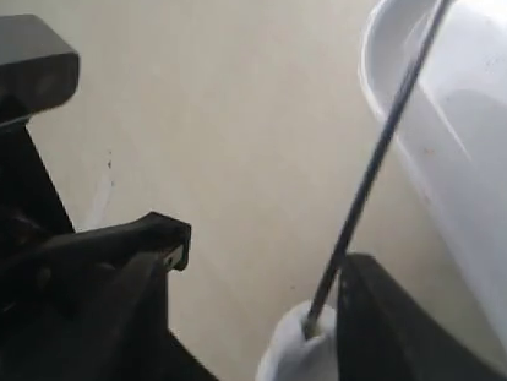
If the image were rotated a full 360 degrees, which side would the metal skewer at (392,119) be on, right or left? -> right
To set a sponge in the opposite half of the image from the metal skewer at (392,119), should the robot put it in the left or right half? -> left
